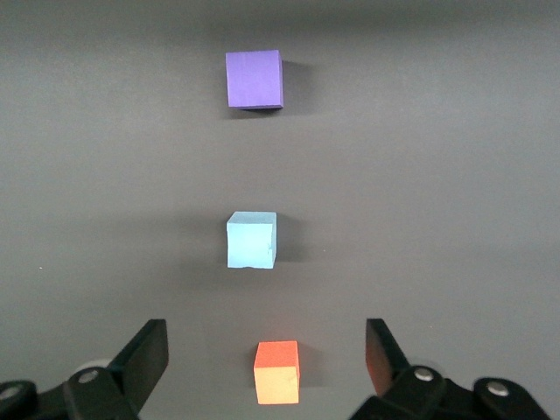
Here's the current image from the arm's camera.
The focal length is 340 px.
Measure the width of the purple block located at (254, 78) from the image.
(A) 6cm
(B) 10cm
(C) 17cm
(A)
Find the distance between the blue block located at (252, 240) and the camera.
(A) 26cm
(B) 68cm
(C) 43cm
(C)
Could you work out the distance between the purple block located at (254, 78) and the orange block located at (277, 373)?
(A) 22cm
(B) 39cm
(B)
